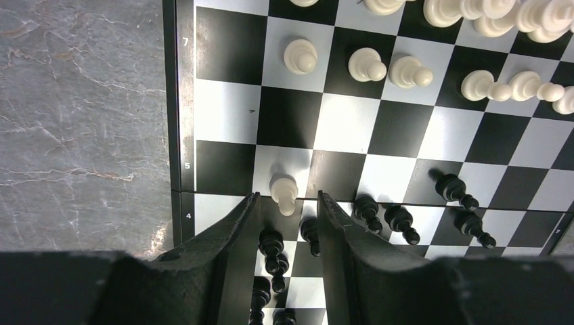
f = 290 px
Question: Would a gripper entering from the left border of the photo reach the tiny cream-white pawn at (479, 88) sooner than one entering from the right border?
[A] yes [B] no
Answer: [B] no

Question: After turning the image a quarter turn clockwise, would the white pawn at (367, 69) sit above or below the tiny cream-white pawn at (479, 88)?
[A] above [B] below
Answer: [A] above

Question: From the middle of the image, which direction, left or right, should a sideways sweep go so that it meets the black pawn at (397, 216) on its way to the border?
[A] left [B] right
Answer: [B] right

